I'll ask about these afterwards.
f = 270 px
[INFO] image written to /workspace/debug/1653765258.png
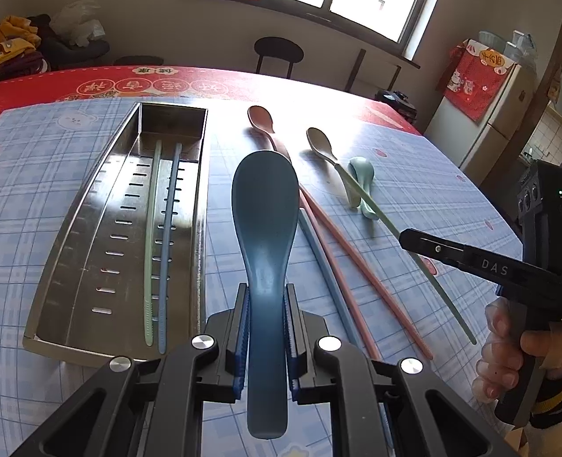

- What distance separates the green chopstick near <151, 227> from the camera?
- 20.0 cm
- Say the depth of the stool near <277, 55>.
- 113.5 cm
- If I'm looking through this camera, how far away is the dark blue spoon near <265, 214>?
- 13.8 cm
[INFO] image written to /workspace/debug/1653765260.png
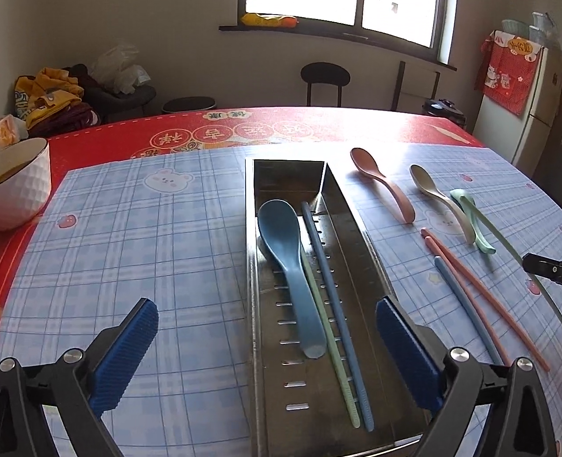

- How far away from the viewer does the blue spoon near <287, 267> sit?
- 20.7 cm
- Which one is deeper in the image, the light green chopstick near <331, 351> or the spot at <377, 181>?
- the spot at <377, 181>
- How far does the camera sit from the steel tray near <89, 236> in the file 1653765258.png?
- 16.9 cm
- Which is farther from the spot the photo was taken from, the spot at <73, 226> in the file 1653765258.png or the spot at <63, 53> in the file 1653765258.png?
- the spot at <63, 53> in the file 1653765258.png
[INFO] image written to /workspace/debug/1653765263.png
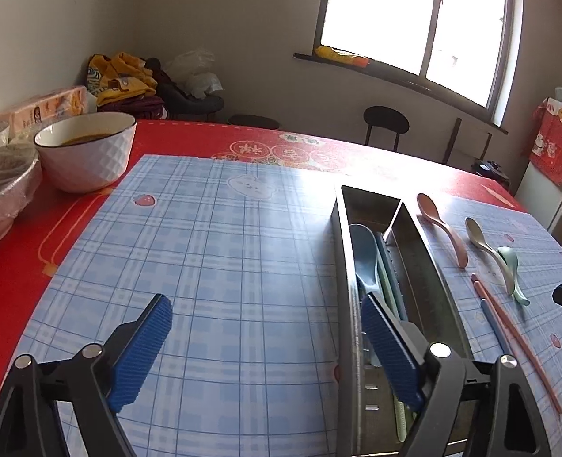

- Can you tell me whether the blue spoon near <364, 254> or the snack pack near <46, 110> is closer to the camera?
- the blue spoon
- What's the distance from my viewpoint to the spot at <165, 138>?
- 45.5 cm
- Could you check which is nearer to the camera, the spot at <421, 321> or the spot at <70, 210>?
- the spot at <421, 321>
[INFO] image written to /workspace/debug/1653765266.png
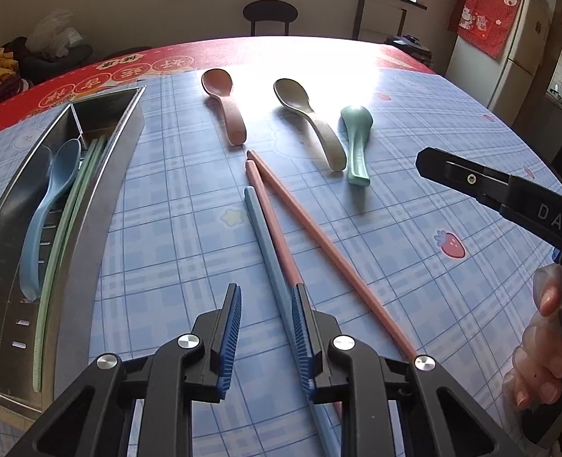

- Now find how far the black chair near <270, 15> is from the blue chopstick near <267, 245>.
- 124.0 cm
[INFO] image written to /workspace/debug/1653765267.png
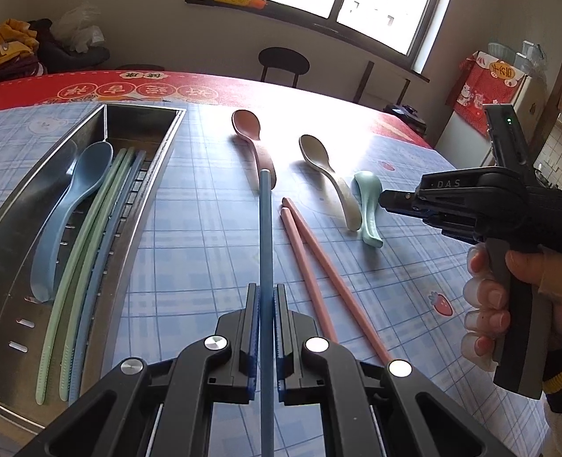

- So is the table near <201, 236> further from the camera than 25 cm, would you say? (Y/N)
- N
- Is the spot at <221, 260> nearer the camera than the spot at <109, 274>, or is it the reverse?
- the spot at <109, 274>
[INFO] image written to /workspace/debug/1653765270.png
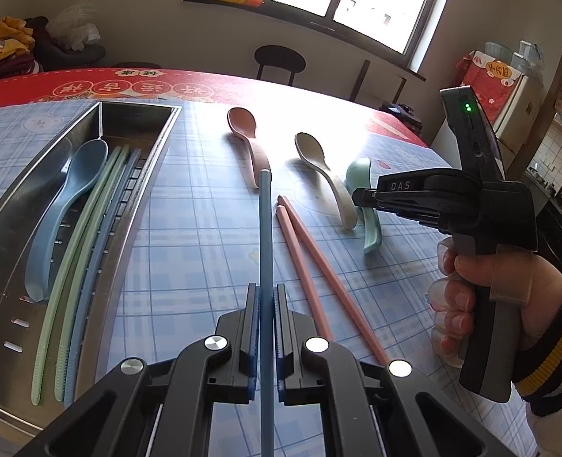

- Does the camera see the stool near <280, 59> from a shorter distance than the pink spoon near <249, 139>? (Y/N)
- N
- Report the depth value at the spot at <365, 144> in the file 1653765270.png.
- 44.6 cm
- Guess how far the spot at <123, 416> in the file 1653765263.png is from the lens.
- 11.0 cm
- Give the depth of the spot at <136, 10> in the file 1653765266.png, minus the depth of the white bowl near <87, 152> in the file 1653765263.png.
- 51.9 cm
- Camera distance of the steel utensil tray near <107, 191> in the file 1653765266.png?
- 15.3 cm
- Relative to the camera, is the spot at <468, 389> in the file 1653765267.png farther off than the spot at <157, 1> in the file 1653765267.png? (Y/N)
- N
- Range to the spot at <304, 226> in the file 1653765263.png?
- 30.1 cm
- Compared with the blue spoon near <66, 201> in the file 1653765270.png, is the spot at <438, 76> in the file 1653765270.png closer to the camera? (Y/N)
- N
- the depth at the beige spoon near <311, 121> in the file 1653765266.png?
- 23.3 cm
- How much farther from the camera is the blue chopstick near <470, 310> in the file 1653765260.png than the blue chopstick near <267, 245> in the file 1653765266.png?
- 3.4 cm
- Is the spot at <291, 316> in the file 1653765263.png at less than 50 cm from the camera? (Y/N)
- Y
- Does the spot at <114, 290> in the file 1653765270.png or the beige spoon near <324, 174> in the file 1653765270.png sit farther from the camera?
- the beige spoon near <324, 174> in the file 1653765270.png
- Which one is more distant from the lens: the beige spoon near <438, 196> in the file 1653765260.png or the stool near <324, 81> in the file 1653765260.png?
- the stool
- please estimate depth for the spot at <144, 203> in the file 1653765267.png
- 14.1 cm
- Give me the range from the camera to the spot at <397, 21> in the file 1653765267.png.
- 128.0 cm
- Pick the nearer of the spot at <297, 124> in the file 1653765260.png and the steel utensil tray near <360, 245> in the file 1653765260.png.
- the steel utensil tray near <360, 245> in the file 1653765260.png
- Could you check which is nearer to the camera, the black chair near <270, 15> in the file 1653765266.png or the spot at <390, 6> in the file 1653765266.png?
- the black chair near <270, 15> in the file 1653765266.png
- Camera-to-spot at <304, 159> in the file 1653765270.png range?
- 29.8 cm
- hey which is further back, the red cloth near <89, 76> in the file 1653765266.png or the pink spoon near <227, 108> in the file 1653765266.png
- the red cloth
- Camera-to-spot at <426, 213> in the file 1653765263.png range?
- 36.2 cm
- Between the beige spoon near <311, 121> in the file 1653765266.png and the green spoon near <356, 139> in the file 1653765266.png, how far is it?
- 4.6 cm
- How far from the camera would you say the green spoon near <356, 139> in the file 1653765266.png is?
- 23.7 cm
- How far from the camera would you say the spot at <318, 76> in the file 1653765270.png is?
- 130.7 cm
